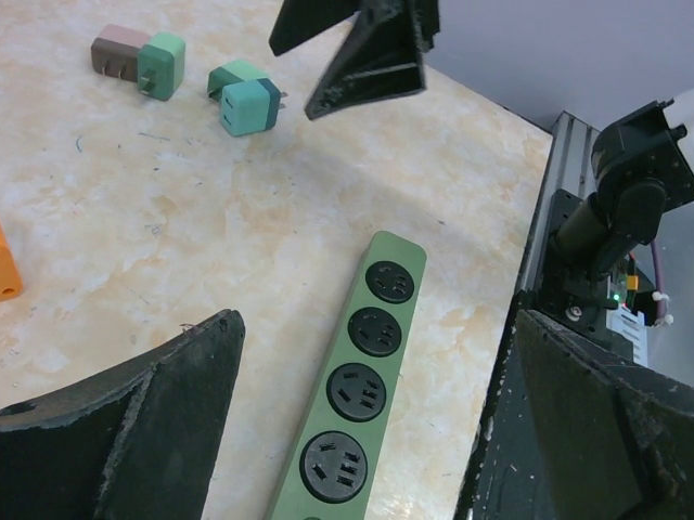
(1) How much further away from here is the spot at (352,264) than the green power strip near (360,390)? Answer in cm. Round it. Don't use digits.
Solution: Ten centimetres
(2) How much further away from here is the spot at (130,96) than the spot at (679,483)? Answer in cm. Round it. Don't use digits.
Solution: Thirty-five centimetres
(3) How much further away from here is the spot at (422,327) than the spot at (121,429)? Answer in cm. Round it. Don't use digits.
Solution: Twenty-seven centimetres
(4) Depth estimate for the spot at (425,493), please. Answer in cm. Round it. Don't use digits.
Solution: Twenty-eight centimetres
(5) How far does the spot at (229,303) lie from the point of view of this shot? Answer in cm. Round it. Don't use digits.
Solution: Thirty-two centimetres
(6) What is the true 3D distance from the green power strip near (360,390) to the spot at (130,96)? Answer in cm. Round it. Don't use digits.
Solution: Thirty-three centimetres
